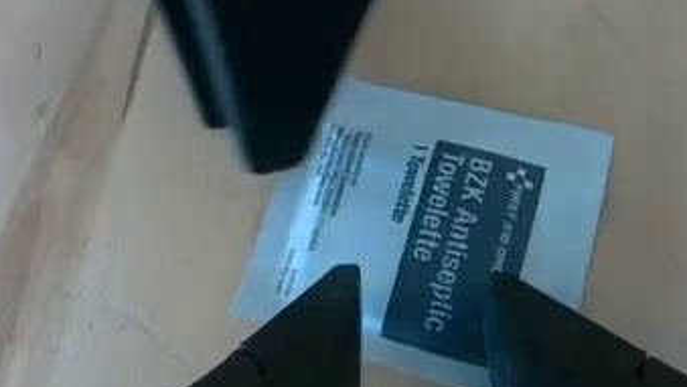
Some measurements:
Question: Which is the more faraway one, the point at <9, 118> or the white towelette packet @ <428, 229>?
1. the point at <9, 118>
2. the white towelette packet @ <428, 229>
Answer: 1

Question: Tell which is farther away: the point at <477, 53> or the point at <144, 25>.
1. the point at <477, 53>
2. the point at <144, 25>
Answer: 2

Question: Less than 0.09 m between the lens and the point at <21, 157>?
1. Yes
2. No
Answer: 2

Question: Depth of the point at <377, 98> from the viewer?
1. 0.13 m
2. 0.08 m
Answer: 1

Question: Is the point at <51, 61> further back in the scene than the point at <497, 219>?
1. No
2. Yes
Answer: 2

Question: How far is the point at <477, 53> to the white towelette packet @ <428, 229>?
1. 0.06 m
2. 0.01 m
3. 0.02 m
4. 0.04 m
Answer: 4

